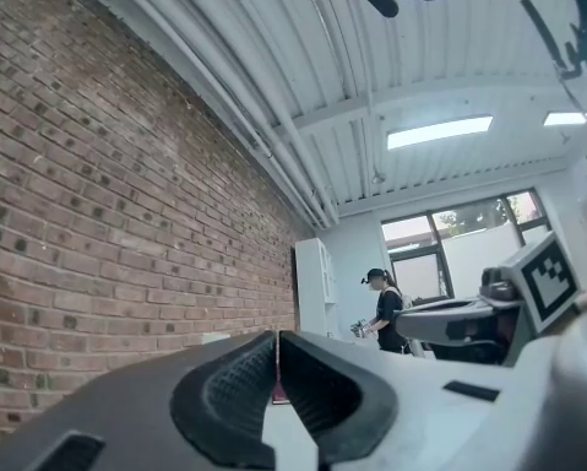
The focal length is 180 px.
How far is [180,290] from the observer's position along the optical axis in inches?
26.54

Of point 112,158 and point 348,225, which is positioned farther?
point 348,225

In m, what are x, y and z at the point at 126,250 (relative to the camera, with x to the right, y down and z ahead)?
(-0.570, 0.053, 0.491)

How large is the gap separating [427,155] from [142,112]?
119.82 inches

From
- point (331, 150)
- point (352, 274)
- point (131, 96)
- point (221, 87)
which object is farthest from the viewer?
point (352, 274)

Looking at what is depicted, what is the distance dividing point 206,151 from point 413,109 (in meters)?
2.048

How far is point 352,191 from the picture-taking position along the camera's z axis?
2.958 metres

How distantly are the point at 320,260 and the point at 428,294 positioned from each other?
220.7cm

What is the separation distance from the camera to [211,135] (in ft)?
3.522

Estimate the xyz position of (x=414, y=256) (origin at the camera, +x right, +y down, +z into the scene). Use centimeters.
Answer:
(203.3, 35.2, 284.2)

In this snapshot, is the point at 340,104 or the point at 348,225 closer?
the point at 340,104

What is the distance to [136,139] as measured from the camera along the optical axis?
0.569 meters

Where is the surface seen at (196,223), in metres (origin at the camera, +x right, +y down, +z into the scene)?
(-0.476, -0.059, 0.838)

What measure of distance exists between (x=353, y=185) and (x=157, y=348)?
2.951 meters

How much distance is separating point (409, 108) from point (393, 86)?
1.132ft

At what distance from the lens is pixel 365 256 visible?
2.836 meters

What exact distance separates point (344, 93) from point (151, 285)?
6.669ft

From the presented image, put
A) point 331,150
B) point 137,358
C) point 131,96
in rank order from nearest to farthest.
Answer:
1. point 137,358
2. point 131,96
3. point 331,150

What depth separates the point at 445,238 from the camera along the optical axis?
9.078 ft

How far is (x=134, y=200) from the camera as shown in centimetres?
54.5

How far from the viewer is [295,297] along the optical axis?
183.6 cm

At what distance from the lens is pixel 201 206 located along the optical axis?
890mm

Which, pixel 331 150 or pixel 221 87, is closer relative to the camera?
pixel 221 87
